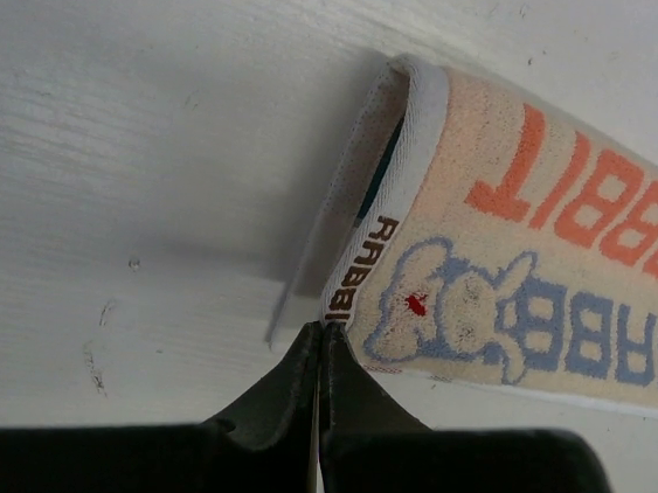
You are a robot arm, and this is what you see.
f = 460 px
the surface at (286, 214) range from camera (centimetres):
17.2
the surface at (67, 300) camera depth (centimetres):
16.5
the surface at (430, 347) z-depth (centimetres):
18.9
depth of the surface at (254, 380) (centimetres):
20.2
